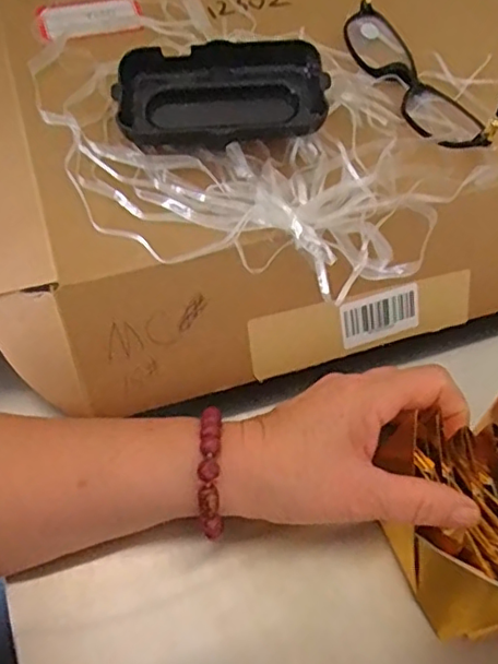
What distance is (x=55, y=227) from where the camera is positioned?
1.065 feet

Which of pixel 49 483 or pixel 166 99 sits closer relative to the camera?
pixel 49 483

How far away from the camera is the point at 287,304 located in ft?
1.150

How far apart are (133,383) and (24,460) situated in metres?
0.069

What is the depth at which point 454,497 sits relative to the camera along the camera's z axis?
1.006 feet

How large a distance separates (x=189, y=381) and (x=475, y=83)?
0.818ft

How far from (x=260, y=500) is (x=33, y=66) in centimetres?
27.7

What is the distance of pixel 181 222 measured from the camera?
325 millimetres

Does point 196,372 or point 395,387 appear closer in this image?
point 395,387

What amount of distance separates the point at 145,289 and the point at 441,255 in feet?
0.562

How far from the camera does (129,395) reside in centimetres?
34.7

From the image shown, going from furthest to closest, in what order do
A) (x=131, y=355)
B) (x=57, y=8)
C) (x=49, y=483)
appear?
1. (x=57, y=8)
2. (x=131, y=355)
3. (x=49, y=483)

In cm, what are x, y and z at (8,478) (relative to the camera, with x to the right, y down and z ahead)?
(-11.5, 7.0, 30.1)

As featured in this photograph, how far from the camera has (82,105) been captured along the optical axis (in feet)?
1.179

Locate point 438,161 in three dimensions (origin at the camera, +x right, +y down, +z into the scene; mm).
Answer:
(103, -93, 344)

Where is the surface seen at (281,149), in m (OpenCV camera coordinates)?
(0.018, -0.101, 0.349)

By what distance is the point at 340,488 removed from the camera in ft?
0.984

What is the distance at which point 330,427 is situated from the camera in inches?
11.98

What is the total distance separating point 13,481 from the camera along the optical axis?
0.301 metres

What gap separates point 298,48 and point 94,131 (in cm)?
12.2

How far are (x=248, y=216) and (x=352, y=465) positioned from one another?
0.132 metres

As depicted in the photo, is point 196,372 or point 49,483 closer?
point 49,483

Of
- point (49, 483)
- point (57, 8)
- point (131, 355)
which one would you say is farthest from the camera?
point (57, 8)
